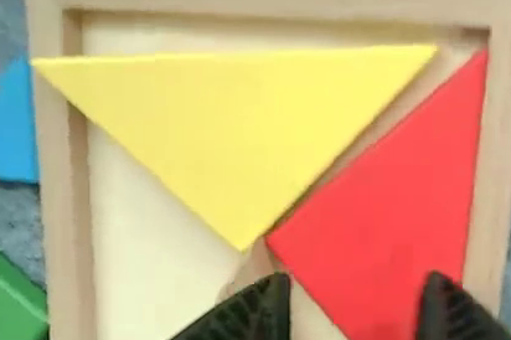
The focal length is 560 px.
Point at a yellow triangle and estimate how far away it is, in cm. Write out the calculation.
Position in the image: (237, 129)
Edges: (233, 54), (240, 249)
Size in the image = √((240 − 233)² + (249 − 54)²) = 195 px
True size ≈ 4.8 cm
Depth = focal length × true size / size in the image = 560 × 4.8 / 195 = 13.8 cm
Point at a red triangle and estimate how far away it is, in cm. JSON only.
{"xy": [386, 222], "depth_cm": 13.4}
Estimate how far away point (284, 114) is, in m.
0.13
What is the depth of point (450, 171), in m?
0.13
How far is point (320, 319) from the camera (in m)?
0.15
